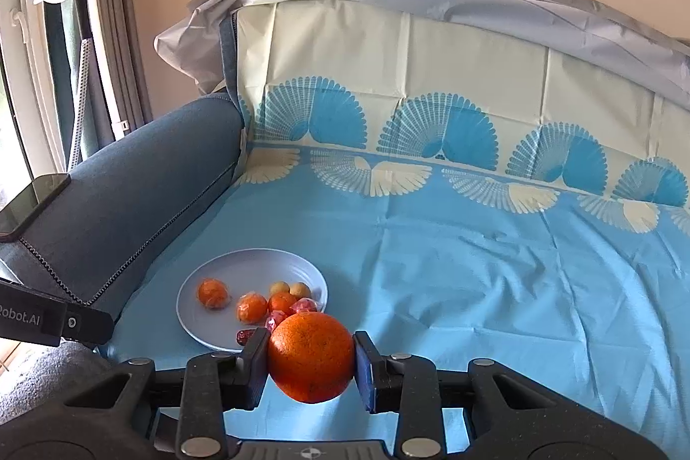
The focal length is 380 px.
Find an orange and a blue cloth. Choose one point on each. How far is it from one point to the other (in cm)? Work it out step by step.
Orange: pixel (311, 350), depth ≈ 11.9 cm
Blue cloth: pixel (602, 312), depth ≈ 42.4 cm
Offset across the image ≈ 43.2 cm
Depth offset = 42.4 − 11.9 = 30.5 cm
Total distance = √(offset across the image² + depth offset²) = √(43.2² + 30.5²) = 52.9 cm
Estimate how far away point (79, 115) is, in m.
0.761
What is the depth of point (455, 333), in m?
0.429
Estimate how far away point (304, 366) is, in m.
0.116
